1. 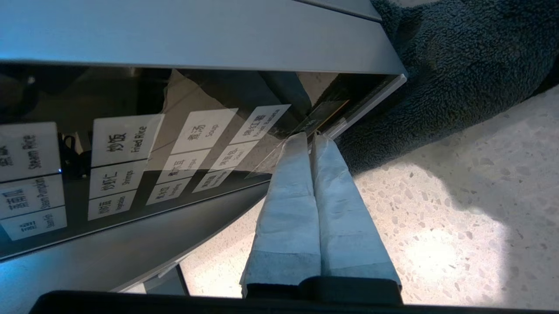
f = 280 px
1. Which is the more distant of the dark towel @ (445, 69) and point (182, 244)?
point (182, 244)
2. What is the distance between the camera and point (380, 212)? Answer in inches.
approximately 6.3 inches
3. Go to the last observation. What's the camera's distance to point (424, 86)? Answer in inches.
approximately 4.7 inches
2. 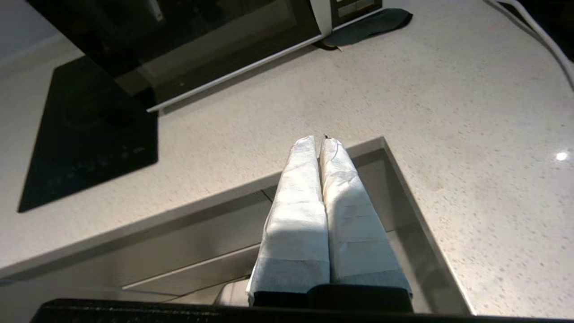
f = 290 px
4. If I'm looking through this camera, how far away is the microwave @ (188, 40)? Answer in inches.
approximately 18.5 inches
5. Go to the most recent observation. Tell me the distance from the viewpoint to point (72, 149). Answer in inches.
approximately 24.6 inches
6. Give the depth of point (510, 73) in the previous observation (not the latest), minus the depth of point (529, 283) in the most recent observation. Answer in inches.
-8.8 inches
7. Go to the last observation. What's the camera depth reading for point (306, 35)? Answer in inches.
approximately 20.4 inches
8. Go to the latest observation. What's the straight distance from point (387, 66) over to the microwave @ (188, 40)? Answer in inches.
approximately 13.3 inches
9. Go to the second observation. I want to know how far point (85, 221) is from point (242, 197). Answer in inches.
approximately 11.4 inches
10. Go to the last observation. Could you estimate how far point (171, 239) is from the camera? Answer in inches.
approximately 23.6 inches
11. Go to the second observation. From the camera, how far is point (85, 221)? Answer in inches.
approximately 20.4 inches
